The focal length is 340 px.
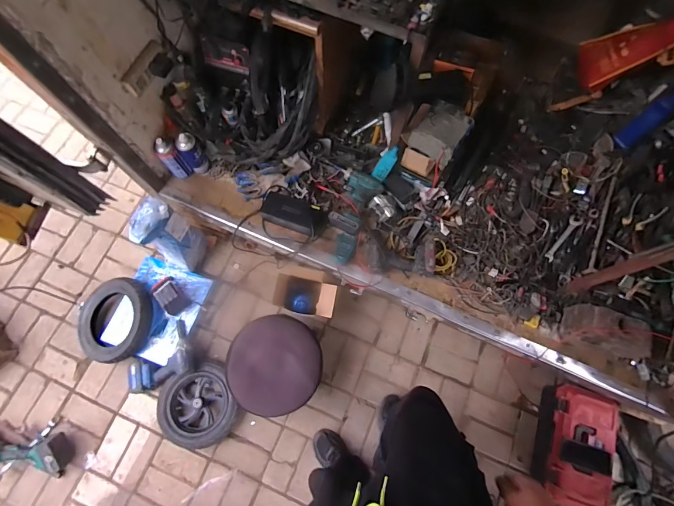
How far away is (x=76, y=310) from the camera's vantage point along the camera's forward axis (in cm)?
140.0

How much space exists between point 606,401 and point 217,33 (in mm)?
1669

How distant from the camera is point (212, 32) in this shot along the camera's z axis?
97.2 cm

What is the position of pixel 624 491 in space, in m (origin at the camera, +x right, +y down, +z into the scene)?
(0.987, 0.818, 1.180)

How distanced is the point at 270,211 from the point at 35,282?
1102 mm

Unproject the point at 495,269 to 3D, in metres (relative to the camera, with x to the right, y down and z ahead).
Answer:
(0.505, 0.051, 1.098)

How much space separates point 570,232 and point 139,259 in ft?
5.342

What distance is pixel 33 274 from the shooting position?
4.715ft

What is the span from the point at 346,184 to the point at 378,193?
0.127 m

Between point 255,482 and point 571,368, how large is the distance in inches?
43.92

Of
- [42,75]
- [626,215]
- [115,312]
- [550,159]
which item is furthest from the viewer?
[115,312]

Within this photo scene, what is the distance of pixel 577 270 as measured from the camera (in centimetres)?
105.7

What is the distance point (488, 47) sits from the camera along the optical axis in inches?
43.33

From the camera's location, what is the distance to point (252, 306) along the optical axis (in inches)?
57.13

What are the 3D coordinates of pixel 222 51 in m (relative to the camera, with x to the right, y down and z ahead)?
(-0.339, -0.596, 1.019)

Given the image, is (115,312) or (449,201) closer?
(449,201)

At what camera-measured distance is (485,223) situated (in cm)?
113.6

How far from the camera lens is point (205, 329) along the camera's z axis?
1418mm

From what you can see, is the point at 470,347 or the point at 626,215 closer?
the point at 626,215

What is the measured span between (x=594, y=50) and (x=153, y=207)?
5.051 feet

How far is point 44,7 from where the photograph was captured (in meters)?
0.684

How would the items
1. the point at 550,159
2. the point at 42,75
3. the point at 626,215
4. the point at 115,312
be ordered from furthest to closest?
1. the point at 115,312
2. the point at 550,159
3. the point at 626,215
4. the point at 42,75

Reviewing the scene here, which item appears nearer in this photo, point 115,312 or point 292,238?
point 292,238
